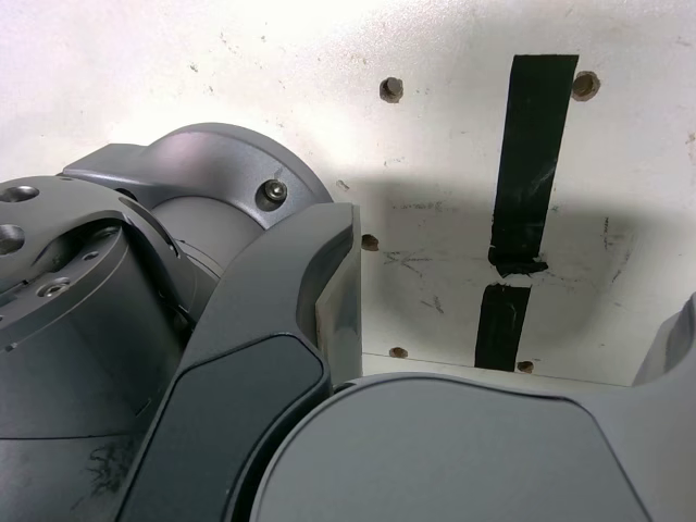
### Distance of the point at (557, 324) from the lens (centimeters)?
Roughly 19 cm

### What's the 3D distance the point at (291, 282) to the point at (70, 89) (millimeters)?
Roughly 157 mm

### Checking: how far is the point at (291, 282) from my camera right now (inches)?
Roughly 3 in

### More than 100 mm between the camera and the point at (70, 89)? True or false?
True

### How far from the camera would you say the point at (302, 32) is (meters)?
Roughly 0.14 m

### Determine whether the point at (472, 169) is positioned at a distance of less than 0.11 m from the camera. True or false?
False

